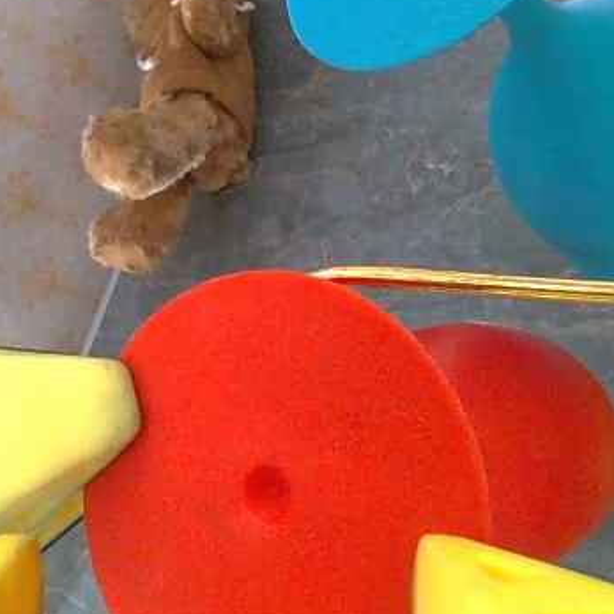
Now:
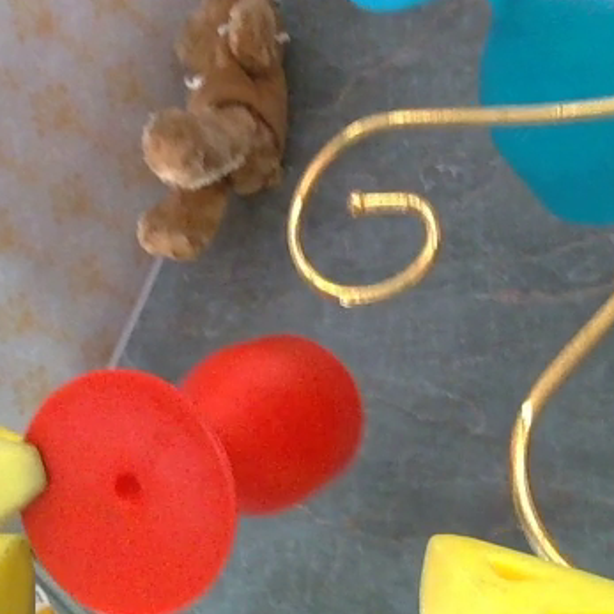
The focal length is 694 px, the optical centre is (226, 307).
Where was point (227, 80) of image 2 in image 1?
[182, 63]
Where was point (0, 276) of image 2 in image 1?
out of view
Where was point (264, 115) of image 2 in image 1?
[226, 104]
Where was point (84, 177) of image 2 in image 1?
[30, 173]
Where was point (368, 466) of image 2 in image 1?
hidden
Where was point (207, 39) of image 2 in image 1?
[160, 12]
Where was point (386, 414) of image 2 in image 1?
hidden
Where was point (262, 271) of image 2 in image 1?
hidden
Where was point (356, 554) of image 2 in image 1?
out of view
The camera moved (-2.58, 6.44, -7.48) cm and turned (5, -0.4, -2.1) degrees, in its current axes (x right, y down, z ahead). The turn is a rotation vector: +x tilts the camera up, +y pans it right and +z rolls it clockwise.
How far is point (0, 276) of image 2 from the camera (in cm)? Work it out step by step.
Same point in image 1: out of view, so can't triangulate
Estimated depth ≈ 72.8 cm
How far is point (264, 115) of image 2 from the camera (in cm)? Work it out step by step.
Same point in image 1: (226, 104)
Lens distortion: small
Without the rotation = (226, 104) rotated by (-5, 0.4, 2.1) degrees = (237, 168)
Shift in y = 168 - 115 = 53 px
Pixels from centre = 168 - 307 = -139 px
Depth = (focal length × move down - pixels from centre × move ahead) / shift = (694 × 6.44 - (-139) × (-7.48)) / 53 = (4469.36 - 1039.72) / 53 = 3429.64 / 53 = 64.7 cm
